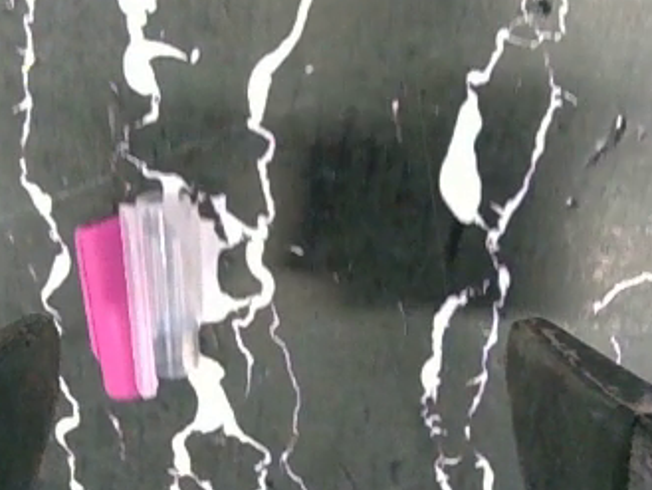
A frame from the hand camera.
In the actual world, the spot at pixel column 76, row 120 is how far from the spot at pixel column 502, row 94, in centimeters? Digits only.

8.9

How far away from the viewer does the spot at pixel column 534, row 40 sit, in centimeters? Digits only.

16.6

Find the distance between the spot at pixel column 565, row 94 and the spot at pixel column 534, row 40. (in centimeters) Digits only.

1.2

